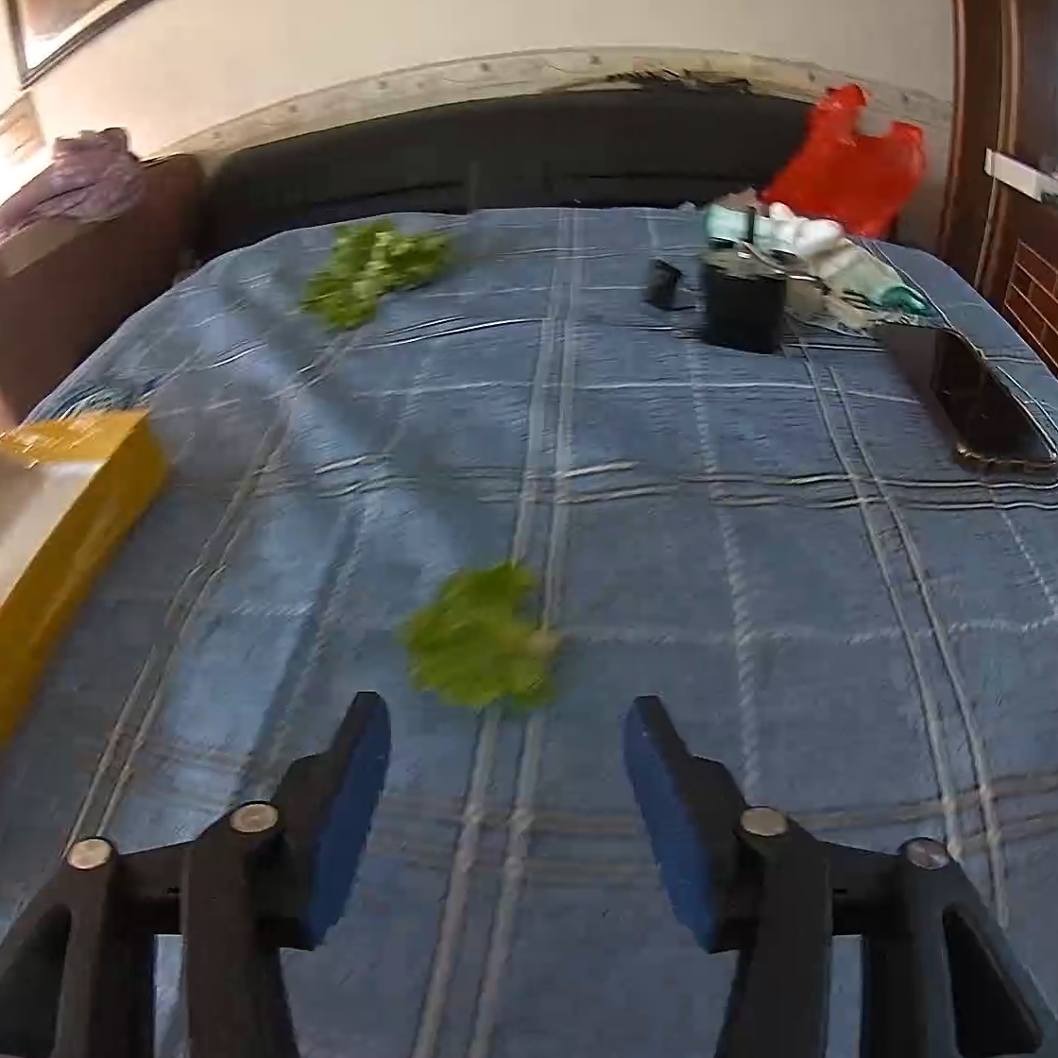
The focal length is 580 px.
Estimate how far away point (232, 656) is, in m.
0.216
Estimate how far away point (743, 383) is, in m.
0.290
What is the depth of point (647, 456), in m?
0.265
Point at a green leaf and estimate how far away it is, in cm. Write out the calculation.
Pixel: (485, 638)
Endpoints: (408, 668), (545, 625)
Apparent size = sqrt((545 - 408)^2 + (668 - 625)^2) = 144 px
True size: about 5.2 cm
Depth = focal length * true size / apparent size = 580 * 5.2 / 144 = 20.9 cm
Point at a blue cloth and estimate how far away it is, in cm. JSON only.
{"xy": [794, 614], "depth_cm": 19.9}
